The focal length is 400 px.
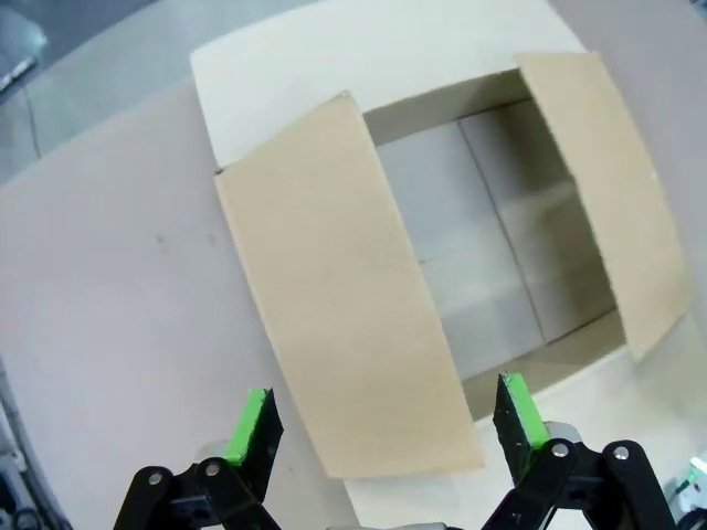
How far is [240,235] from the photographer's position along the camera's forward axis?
277mm

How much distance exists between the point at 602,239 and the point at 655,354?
0.434ft

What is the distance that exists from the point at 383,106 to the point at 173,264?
25.9 cm

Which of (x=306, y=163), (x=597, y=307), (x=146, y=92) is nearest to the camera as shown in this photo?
(x=306, y=163)

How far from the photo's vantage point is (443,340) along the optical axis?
0.22 m

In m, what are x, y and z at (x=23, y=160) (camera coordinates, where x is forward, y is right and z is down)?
(1.284, -1.451, -0.485)

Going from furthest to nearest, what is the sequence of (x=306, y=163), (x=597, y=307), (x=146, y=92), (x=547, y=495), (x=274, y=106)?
(x=146, y=92)
(x=597, y=307)
(x=274, y=106)
(x=306, y=163)
(x=547, y=495)

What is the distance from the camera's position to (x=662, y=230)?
0.27 meters

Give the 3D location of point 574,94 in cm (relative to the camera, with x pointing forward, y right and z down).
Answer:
(25.8, 17.1, -13.7)

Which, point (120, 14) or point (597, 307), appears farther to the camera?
point (120, 14)

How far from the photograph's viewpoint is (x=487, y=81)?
300 millimetres

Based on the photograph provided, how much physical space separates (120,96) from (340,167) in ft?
4.94

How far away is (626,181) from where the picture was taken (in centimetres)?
26.1

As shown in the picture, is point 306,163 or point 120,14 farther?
point 120,14

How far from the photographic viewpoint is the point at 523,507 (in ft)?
0.24

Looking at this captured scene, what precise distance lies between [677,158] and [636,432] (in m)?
0.36

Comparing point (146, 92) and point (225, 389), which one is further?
point (146, 92)

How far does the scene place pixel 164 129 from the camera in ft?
1.28

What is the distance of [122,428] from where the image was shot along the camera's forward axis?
1.258 feet

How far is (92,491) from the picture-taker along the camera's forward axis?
0.38 meters

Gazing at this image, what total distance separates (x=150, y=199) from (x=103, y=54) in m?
1.48

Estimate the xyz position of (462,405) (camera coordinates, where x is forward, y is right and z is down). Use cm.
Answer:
(21.5, 6.2, 7.7)

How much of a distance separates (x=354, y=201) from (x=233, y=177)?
0.10 m
